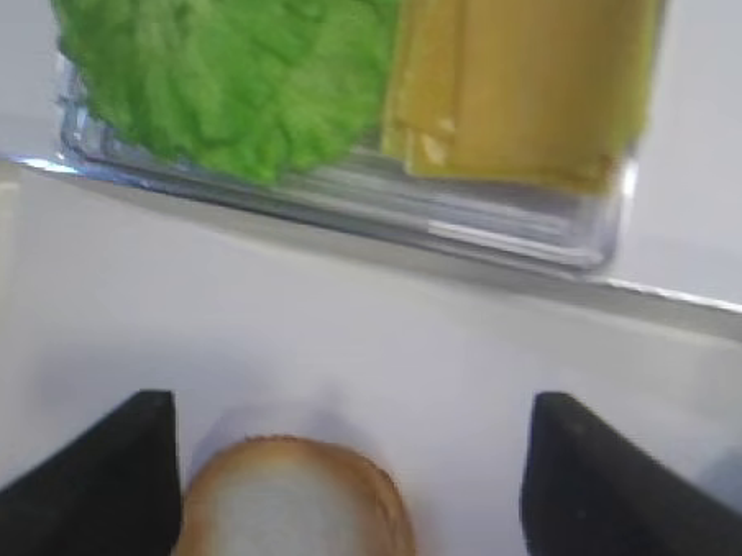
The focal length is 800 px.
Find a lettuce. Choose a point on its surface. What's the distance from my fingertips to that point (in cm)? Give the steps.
Where the fingertips would meet: at (351, 450), depth ≈ 12.2 cm
Lettuce: at (227, 41), depth ≈ 29.2 cm
Ahead = object depth - fingertip depth = 29.2 - 12.2 = 17.0 cm
Right of the fingertips ≈ -4.6 cm
Down from the fingertips ≈ -11.4 cm
Total distance = sqrt(ahead^2 + right^2 + down^2) = sqrt(17.0^2 + (-4.6)^2 + (-11.4)^2) = 21.0 cm
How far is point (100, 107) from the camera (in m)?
0.266
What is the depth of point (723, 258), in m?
0.288
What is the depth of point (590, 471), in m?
0.094
